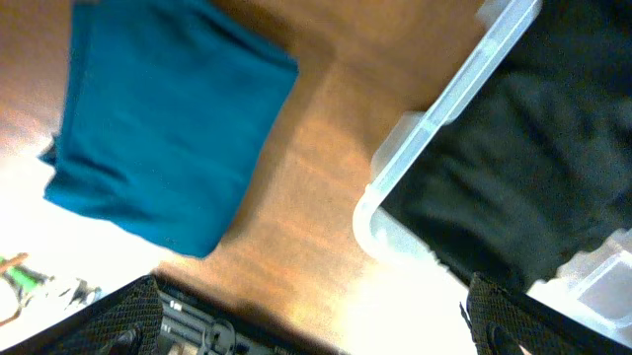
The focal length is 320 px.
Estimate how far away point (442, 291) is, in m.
0.371
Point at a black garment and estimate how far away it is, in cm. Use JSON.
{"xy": [512, 193], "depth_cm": 24.1}
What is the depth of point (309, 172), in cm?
33.9
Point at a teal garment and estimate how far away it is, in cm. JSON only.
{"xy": [181, 83], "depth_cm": 27.1}
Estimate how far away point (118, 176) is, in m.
0.315
